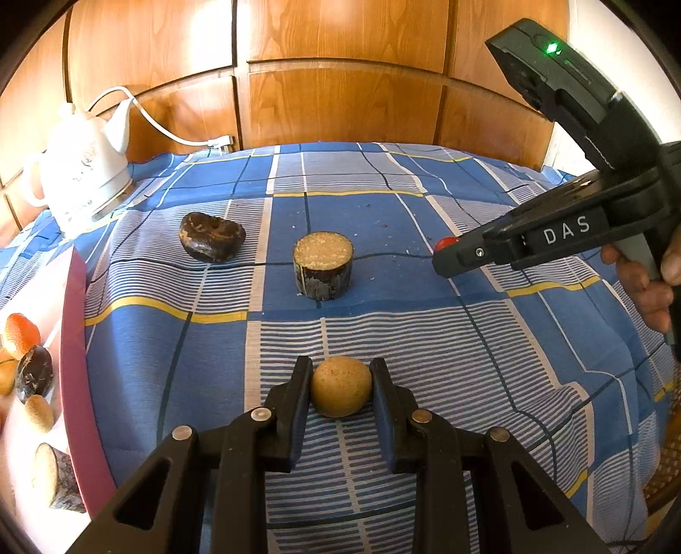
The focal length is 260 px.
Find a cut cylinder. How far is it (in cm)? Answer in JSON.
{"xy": [322, 256], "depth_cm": 14.6}
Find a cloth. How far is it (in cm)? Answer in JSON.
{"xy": [547, 353], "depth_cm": 13.0}
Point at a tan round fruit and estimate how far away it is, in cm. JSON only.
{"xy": [341, 382], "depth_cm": 10.0}
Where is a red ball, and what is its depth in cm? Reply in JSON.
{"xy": [441, 245], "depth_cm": 16.0}
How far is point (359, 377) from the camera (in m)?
0.103
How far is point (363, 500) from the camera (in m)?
0.078
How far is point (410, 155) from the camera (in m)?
0.375
